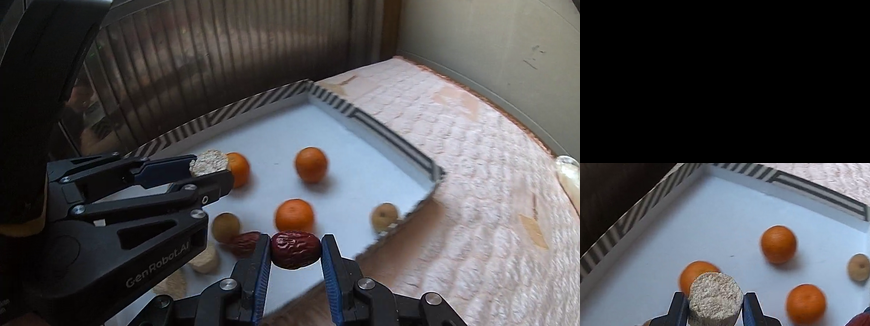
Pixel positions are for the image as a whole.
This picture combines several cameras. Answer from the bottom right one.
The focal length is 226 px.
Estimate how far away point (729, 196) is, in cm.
25.4
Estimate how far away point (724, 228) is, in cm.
22.2
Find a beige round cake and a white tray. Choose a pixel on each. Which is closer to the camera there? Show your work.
Beige round cake: pixel (716, 302), depth ~ 11.3 cm
White tray: pixel (739, 197), depth ~ 25.3 cm
Compare the depths: 11.3 < 25.3
Closer to the camera: beige round cake
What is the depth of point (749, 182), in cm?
25.8
